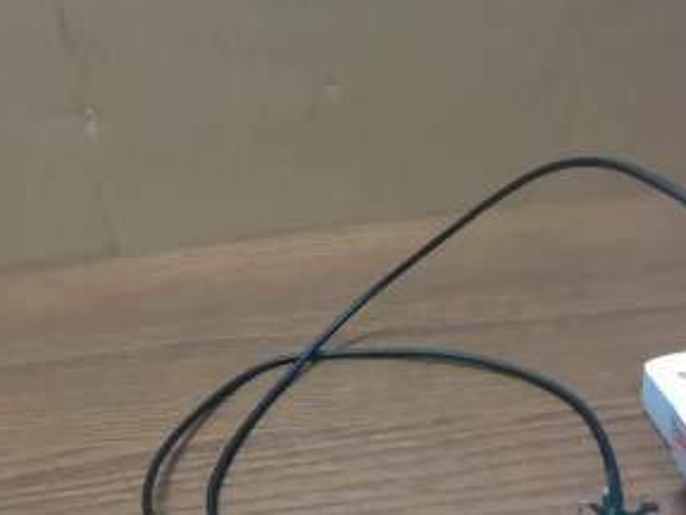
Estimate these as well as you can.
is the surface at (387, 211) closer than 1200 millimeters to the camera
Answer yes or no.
yes
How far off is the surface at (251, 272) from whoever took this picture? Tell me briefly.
Depth: 584 millimeters.
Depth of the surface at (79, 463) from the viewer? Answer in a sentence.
I'd estimate 398 millimeters.
